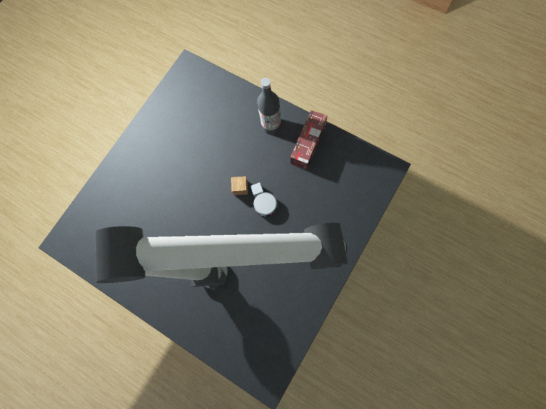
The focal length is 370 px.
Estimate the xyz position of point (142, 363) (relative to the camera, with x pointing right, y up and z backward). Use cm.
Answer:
(-73.9, -89.9, -206.1)

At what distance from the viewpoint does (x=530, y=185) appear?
2.179 meters

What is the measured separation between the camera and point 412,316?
2.037 m

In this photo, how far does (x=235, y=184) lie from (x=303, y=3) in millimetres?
1888

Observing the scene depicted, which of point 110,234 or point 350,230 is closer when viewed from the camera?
point 110,234

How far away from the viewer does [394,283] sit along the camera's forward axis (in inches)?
82.13

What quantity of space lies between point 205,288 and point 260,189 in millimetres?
398

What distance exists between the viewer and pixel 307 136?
134.2 cm

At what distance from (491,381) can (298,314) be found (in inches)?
54.25

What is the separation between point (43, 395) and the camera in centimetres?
205.0

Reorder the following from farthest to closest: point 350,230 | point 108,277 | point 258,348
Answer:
point 350,230, point 258,348, point 108,277

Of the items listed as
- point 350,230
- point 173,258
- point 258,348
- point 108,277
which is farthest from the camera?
point 350,230

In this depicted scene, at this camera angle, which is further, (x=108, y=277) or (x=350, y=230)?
(x=350, y=230)

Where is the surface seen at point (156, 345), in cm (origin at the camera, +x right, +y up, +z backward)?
(-66.3, -80.8, -208.0)

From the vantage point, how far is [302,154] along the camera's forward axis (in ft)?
4.349

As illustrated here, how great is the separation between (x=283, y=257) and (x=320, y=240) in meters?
0.096

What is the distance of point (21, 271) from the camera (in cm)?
223.6

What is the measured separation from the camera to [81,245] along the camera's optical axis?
1.364 meters

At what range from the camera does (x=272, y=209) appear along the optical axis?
1.318 meters

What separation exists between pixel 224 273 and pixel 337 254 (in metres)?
0.560

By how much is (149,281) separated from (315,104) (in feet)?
5.244

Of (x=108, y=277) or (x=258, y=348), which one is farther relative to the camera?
(x=258, y=348)

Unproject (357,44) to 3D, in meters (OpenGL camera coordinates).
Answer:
(0.570, 1.084, -2.489)
